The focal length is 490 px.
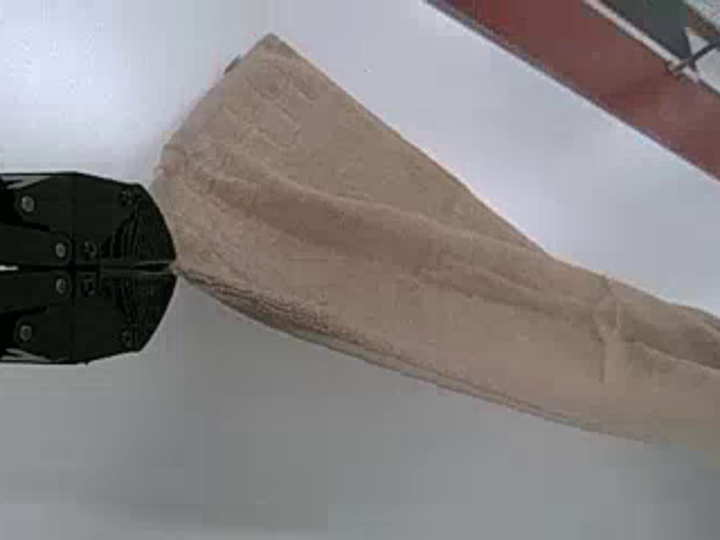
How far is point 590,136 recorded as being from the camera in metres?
0.607

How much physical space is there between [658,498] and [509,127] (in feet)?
1.239

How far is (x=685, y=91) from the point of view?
320.1 cm

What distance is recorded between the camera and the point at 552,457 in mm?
389

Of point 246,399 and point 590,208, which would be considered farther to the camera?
point 590,208

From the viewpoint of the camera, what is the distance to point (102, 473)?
24.0cm

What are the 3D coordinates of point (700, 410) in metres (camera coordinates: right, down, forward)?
(0.299, 0.124, 0.439)

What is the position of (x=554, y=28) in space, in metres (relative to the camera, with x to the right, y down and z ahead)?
(1.025, -1.279, 2.596)

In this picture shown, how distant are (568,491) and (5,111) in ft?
1.547

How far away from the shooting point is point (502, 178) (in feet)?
1.604

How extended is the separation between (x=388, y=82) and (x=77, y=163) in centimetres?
28.4

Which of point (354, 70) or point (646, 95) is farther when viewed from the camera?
point (646, 95)

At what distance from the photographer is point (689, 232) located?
640 millimetres

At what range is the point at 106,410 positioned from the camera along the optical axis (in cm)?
25.1

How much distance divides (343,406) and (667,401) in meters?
0.295

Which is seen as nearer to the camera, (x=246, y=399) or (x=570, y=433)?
(x=246, y=399)

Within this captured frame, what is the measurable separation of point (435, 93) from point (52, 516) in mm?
453

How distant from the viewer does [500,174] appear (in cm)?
49.0

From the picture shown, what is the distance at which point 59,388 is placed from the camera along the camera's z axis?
0.243 meters

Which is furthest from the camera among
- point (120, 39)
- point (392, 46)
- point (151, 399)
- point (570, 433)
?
point (392, 46)

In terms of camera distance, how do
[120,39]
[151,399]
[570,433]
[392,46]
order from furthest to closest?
[392,46]
[570,433]
[120,39]
[151,399]

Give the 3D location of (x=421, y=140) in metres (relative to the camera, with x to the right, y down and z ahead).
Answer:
(0.056, -0.119, 0.451)

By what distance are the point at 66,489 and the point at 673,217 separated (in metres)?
0.697
